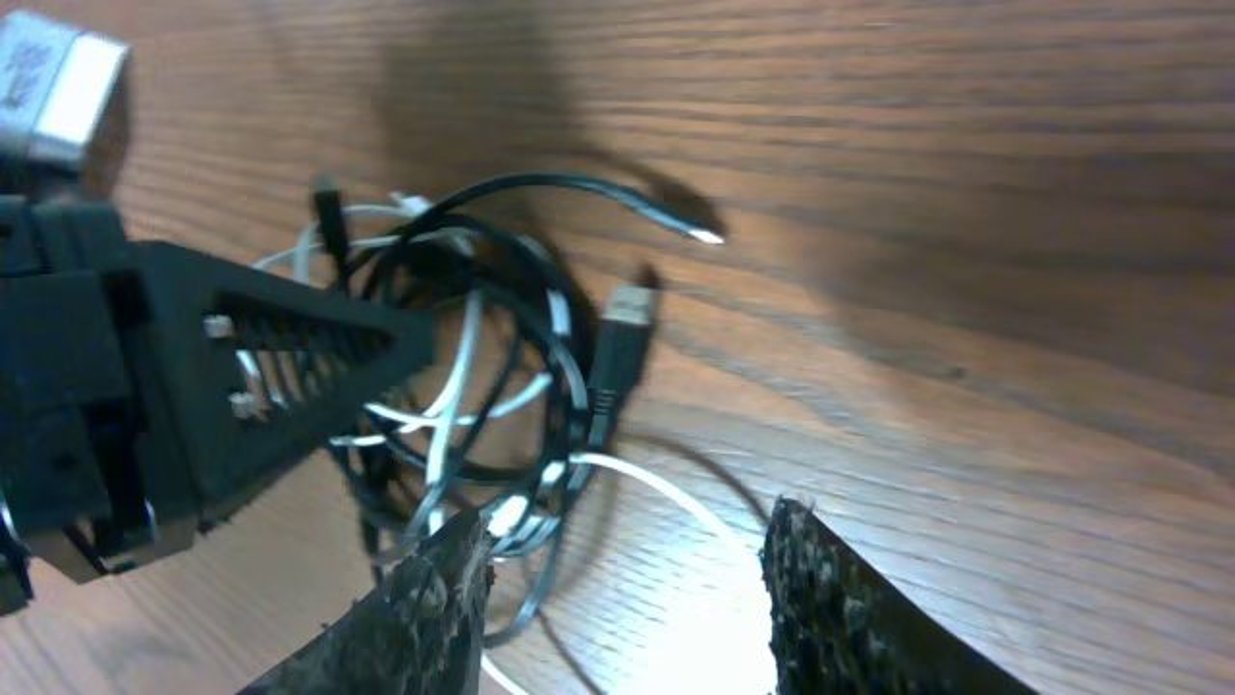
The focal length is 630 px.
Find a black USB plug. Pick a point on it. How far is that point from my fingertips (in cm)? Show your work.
Where the fingertips would meet: pixel (610, 574), depth: about 9.5 cm
Black USB plug: pixel (624, 340), depth: about 19.5 cm
Forward = object depth - fingertip depth = 19.5 - 9.5 = 10.0 cm
Right of the fingertips: about 0.4 cm
Down from the fingertips: about -3.6 cm
Straight-line distance = sqrt(forward^2 + right^2 + down^2) = sqrt(10.0^2 + 0.4^2 + (-3.6)^2) = 10.6 cm
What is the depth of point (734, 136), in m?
0.189
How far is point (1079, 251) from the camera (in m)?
0.145
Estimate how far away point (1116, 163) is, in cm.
14.3
